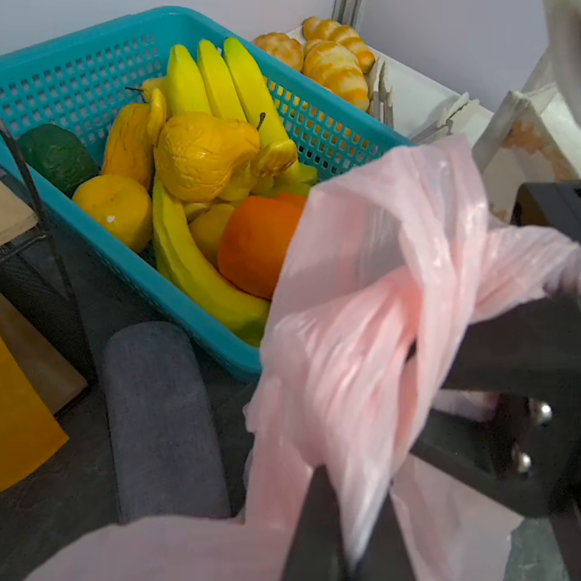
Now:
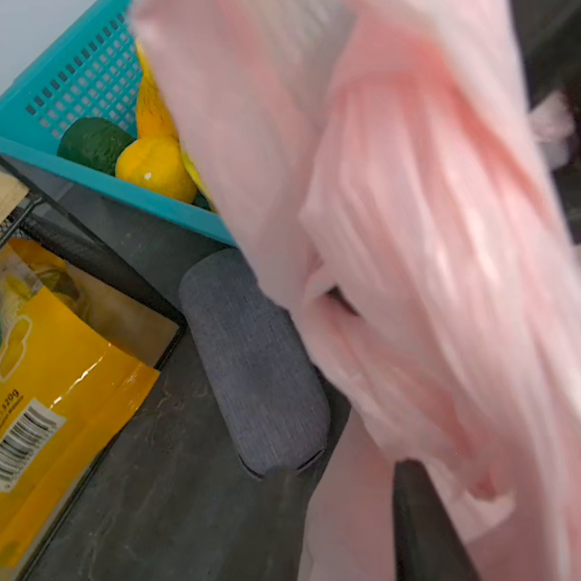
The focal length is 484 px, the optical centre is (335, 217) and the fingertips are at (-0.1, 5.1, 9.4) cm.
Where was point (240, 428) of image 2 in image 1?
[139, 523]
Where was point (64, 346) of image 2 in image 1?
out of view
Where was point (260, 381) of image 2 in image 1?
[171, 479]
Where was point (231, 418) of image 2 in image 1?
[132, 510]
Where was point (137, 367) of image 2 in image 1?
[51, 427]
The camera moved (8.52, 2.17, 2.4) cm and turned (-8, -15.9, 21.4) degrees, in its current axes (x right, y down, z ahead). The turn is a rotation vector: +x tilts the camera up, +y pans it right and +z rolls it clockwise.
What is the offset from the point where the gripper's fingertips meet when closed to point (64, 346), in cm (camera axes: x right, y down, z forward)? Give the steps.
Same point in image 1: out of view, so can't triangulate
Depth ≈ 27.9 cm
Right of the camera ≈ -15.7 cm
Down from the camera ≈ 7.0 cm
Offset = (right, down, depth) - fingertips = (-15.7, 7.0, 27.9) - (-0.1, 5.1, 9.4) = (-15.6, 1.9, 18.5) cm
Between the fingers? no
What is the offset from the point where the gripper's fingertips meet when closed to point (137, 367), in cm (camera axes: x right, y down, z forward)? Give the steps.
Same point in image 1: (51, 427)
Lens distortion: small
Without the rotation = (51, 427) rotated by (8, 15.9, -21.4) degrees = (285, 390)
Disparity in x = 285 - 137 = 148 px
Pixels from centre = 285 - 335 = -50 px
Depth = (focal length * move right - pixels from centre * move ahead) / disparity = (484 * 8.52 - (-50) * 2.4) / 148 = (4123.68 - (-120)) / 148 = 4243.68 / 148 = 28.7 cm
Right of the camera ≈ -11.8 cm
Down from the camera ≈ 8.4 cm
Offset = (right, down, depth) - fingertips = (-11.8, 8.4, 28.7) - (-0.1, 5.1, 9.4) = (-11.7, 3.3, 19.3) cm
Between the fingers? no
